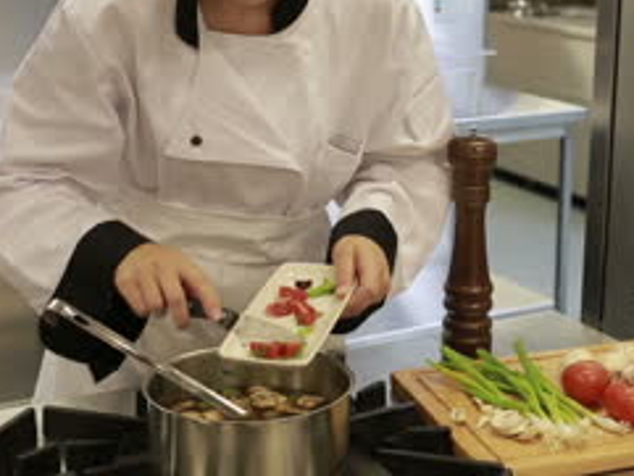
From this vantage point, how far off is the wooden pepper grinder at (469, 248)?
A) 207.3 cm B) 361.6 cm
A
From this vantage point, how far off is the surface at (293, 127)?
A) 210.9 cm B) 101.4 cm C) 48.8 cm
A
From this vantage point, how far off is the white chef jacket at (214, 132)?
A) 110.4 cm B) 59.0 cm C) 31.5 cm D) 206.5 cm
D
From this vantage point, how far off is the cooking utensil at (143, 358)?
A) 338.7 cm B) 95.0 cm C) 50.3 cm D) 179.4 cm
D
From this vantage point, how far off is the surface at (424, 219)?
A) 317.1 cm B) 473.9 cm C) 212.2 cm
C
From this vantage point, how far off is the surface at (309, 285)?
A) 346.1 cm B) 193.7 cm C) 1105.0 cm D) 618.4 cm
B
